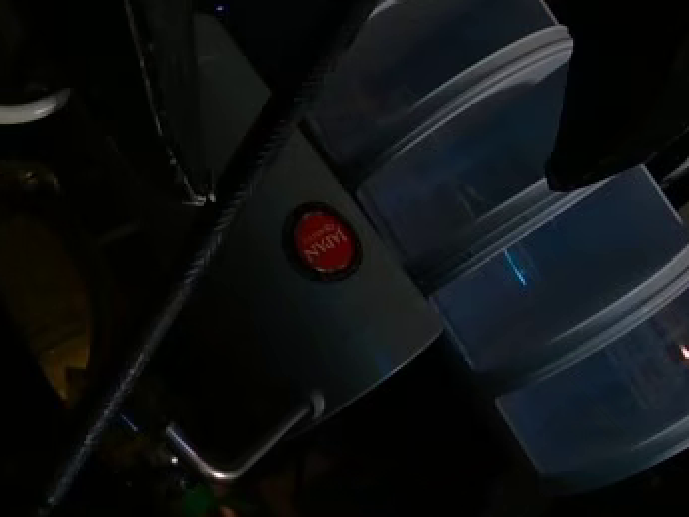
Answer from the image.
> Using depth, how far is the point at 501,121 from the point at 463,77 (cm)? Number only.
6.1
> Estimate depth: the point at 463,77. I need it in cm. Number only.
59.0
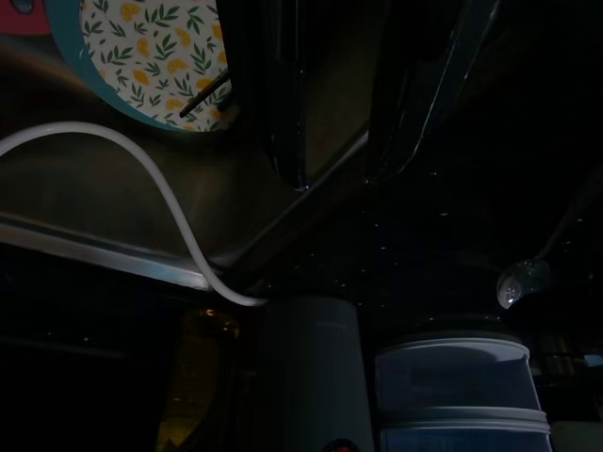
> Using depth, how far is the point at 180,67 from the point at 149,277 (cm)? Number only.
23.3
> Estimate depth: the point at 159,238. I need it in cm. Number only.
41.2
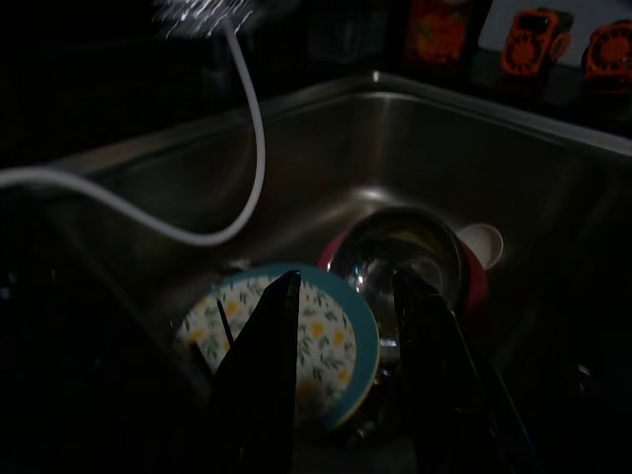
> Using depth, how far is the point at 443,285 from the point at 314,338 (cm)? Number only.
14.6
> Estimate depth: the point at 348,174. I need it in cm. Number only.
65.1
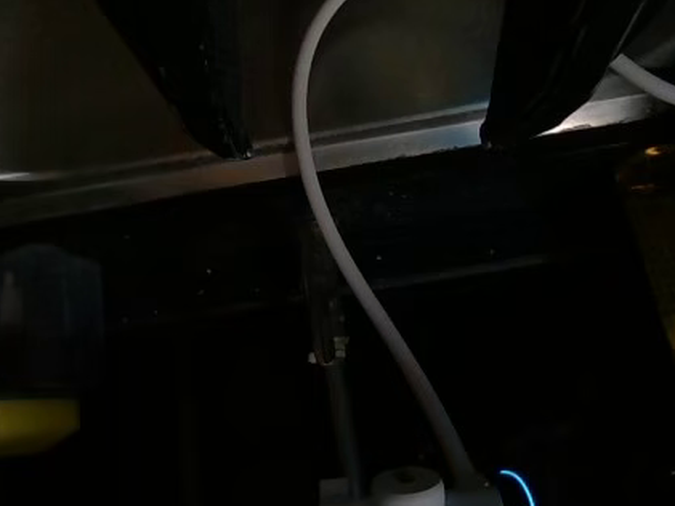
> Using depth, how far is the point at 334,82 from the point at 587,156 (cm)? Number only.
20.4
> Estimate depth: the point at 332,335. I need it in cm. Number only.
45.0
